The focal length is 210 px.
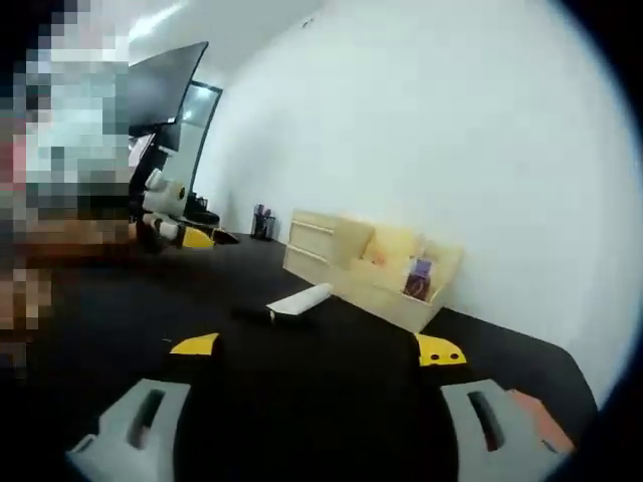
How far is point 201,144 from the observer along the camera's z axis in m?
2.067

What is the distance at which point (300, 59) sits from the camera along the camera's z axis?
891 mm

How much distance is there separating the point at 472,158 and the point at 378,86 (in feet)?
1.334

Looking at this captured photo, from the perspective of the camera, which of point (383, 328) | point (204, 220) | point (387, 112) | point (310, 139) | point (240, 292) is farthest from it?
point (204, 220)

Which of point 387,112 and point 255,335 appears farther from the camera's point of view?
point 387,112

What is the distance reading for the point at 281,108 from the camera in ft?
3.111

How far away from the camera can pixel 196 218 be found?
1286 millimetres

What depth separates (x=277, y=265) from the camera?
522 millimetres

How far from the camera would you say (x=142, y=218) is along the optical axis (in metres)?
0.259

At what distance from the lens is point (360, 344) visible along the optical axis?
0.769 ft

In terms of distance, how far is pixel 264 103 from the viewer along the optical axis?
3.605ft

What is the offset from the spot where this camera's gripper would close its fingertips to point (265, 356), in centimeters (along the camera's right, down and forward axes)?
(-6.3, 5.8, 5.1)

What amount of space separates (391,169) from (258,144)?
0.834 m

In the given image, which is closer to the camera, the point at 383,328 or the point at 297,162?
the point at 383,328

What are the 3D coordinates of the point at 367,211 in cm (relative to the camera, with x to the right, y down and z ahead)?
(13.6, -8.2, 59.4)

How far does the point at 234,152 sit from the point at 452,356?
1562 millimetres

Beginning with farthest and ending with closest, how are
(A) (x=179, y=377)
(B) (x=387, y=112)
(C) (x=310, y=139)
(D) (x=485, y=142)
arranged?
(C) (x=310, y=139) > (B) (x=387, y=112) > (D) (x=485, y=142) > (A) (x=179, y=377)

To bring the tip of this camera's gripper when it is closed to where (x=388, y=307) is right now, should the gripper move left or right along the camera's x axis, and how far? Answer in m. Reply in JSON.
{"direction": "right", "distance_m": 0.099}

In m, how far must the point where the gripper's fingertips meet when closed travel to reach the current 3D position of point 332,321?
0.171

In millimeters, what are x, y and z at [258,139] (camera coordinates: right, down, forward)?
(-348, -578, 1085)

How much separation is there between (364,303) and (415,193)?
317 mm

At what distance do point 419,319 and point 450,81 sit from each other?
0.625 m

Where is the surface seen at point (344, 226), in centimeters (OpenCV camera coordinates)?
(4.9, -2.7, 42.3)

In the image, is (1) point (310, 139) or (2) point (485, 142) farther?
(1) point (310, 139)

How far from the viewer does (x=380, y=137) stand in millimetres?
565

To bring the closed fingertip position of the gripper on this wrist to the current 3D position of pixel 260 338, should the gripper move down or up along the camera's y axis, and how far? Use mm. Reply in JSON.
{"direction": "down", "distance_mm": 53}

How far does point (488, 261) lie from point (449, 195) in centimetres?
18.2
